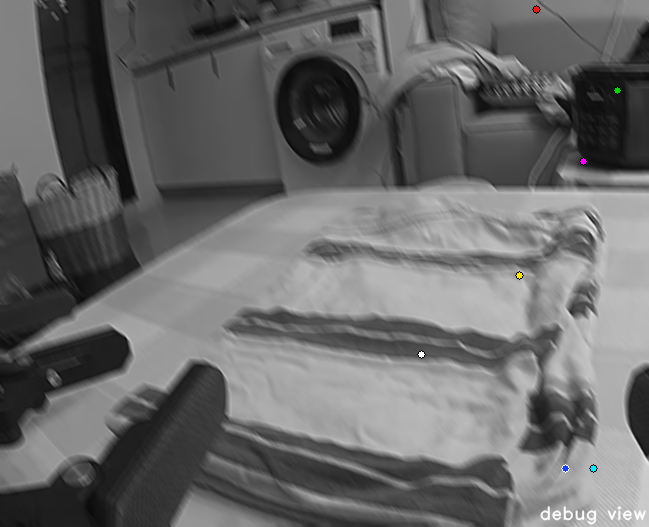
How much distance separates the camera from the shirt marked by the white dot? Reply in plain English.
The image puts the shirt marked by the white dot at a depth of 268 mm.
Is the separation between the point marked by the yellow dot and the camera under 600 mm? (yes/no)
Yes.
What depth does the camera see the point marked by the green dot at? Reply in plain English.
The range from the camera to the point marked by the green dot is 823 mm.
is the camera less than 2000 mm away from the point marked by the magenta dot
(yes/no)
Yes.
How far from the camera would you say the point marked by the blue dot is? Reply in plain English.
In camera coordinates, the point marked by the blue dot has a depth of 175 mm.
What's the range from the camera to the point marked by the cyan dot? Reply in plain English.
The point marked by the cyan dot appears at a camera distance of 191 mm.
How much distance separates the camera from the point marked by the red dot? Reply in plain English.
Relative to the camera, the point marked by the red dot sits at a depth of 2011 mm.
